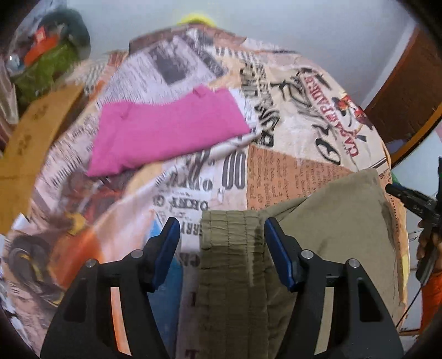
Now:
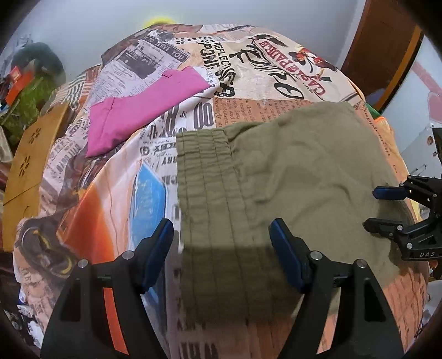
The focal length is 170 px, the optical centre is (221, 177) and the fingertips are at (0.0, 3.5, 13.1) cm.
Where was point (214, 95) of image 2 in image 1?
[251, 143]
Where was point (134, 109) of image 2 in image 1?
[153, 130]
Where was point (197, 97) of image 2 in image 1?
[234, 145]
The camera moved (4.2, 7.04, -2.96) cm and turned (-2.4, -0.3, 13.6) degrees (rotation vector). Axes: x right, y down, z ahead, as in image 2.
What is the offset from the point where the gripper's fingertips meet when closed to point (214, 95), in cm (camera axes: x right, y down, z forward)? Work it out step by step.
Match in image 1: (251, 143)
Lens distortion: too large to triangulate
Depth ≈ 26.3 cm
Right of the camera ≈ -1.2 cm
Down from the camera ≈ -13.8 cm
Offset = (right, down, depth) - fingertips = (-1.2, -13.8, 26.3) - (0.0, 3.5, 13.1) = (-1.2, -17.3, 13.2) cm
Would closing now pinch that exact spot? no
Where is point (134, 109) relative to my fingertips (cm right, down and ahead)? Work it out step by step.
Match in image 1: (153, 130)
Lens distortion: too large to triangulate
Depth ≈ 26.4 cm
Right of the camera ≈ -16.0 cm
Down from the camera ≈ -12.5 cm
Offset = (right, down, depth) - fingertips = (-16.0, -12.5, 26.4) - (0.0, 3.5, 13.1) = (-16.0, -16.0, 13.3) cm
Would closing now pinch that exact spot? no
